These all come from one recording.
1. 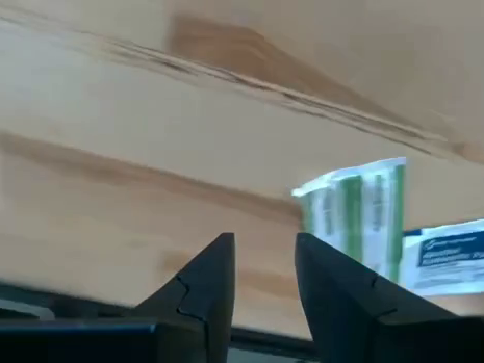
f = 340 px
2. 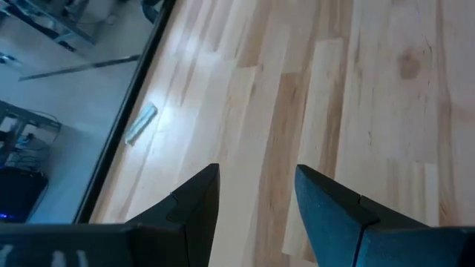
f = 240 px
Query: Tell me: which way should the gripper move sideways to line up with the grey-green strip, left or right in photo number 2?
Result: Left.
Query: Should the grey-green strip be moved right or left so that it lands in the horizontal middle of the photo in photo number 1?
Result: Left.
